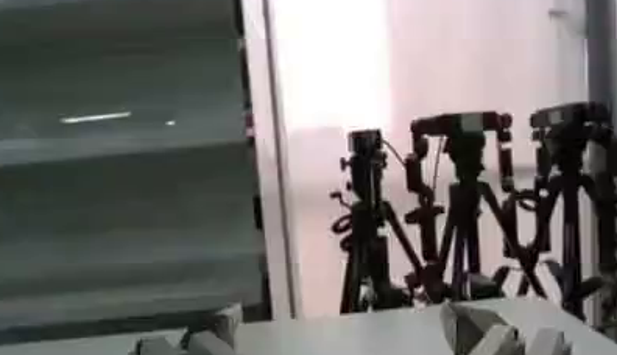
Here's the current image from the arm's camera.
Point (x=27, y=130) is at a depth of 1.56 m.
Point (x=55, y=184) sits 1.52 m from the camera.
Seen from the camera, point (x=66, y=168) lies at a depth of 1.52 m.
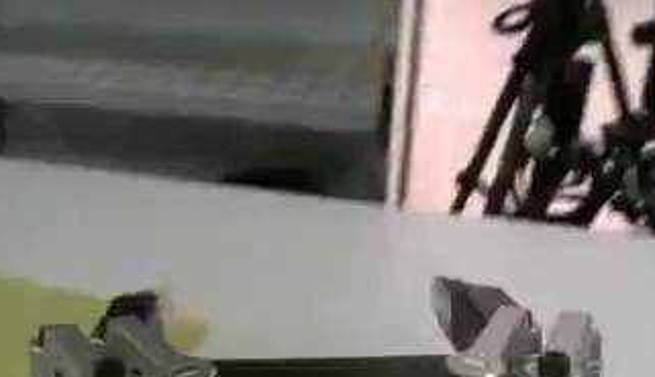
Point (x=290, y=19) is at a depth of 1.31 m.
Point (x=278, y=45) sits 1.27 m from the camera.
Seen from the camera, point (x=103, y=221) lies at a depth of 0.50 m.
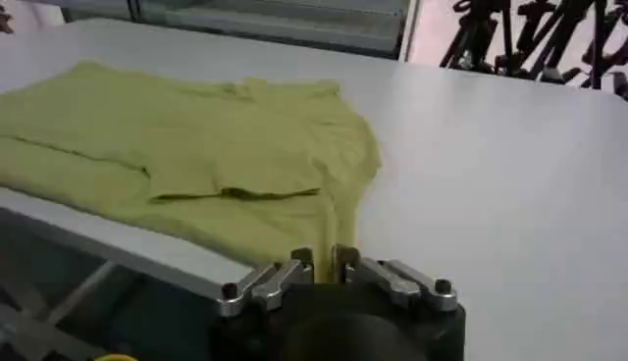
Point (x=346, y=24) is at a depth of 1.20 m.
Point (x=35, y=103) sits 0.43 m from the camera.
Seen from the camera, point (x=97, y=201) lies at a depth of 0.29 m.
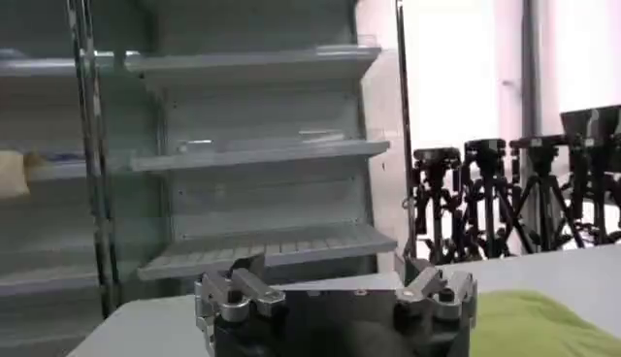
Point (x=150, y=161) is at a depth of 1.05 m.
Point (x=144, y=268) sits 1.08 m from the camera.
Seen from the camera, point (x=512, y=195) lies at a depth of 1.57 m.
